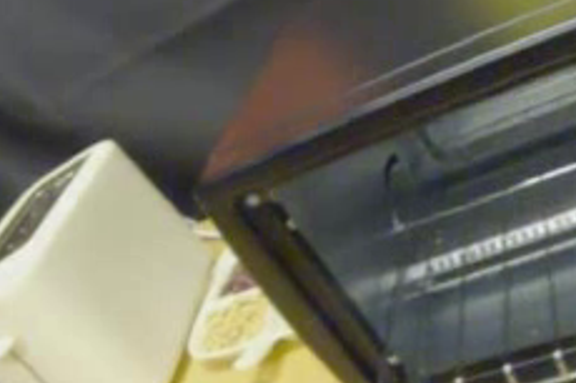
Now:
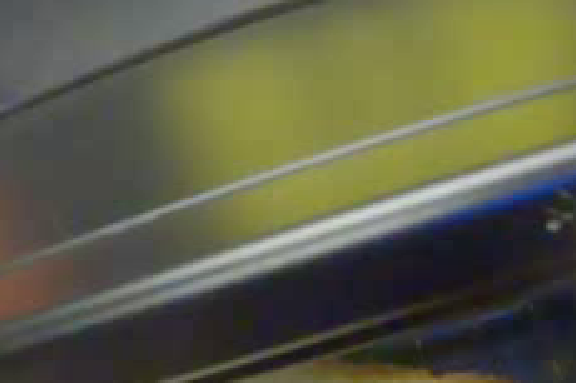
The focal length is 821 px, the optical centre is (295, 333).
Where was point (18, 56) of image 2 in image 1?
out of view
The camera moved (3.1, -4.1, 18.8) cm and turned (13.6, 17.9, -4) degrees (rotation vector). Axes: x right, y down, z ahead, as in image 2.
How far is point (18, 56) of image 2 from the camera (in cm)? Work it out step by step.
Same point in image 1: out of view, so can't triangulate
Depth by eye ≈ 54.2 cm
